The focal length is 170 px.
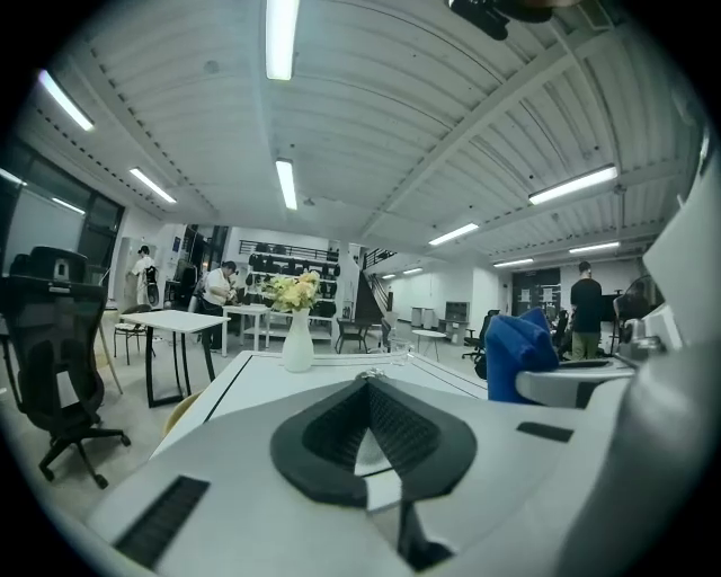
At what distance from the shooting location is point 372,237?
4.296 meters

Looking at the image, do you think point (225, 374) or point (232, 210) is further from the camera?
point (232, 210)

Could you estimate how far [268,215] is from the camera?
3502 millimetres

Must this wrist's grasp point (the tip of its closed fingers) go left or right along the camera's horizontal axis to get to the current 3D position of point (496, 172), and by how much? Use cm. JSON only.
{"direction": "right", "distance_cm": 174.2}

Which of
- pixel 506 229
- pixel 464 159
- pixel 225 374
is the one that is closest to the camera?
pixel 225 374

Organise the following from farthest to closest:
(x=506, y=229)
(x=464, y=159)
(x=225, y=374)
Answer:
(x=506, y=229)
(x=464, y=159)
(x=225, y=374)

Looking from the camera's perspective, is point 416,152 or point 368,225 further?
point 368,225

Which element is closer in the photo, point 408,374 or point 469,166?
point 408,374

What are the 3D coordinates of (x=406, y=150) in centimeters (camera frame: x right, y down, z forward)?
(51.6, -171.0, 167.5)

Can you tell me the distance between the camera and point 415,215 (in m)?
3.101

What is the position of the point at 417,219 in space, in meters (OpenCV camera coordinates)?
(1.099, -1.481, 3.225)

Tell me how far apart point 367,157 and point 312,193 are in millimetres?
1299

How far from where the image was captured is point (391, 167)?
1.998 m

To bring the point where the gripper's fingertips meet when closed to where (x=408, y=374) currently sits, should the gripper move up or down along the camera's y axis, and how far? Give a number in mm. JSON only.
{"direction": "down", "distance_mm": 241}

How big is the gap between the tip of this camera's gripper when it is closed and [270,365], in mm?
533

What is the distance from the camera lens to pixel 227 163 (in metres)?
1.759

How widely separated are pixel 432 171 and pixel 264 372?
8.111 feet

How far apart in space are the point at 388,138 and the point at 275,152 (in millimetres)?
1394

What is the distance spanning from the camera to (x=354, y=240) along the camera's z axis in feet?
13.781

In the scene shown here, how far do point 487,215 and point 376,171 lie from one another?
220.1cm

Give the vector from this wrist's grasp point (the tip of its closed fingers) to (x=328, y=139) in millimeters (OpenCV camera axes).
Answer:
(-420, -1854, 1474)

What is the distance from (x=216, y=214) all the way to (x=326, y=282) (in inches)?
124.04

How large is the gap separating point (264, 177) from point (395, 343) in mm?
3065

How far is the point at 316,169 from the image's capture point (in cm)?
212.2

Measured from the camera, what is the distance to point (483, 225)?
2.897 meters

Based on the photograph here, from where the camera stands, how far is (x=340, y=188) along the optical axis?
8.435ft

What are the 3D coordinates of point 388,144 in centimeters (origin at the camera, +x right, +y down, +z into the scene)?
(29.0, -173.1, 162.3)
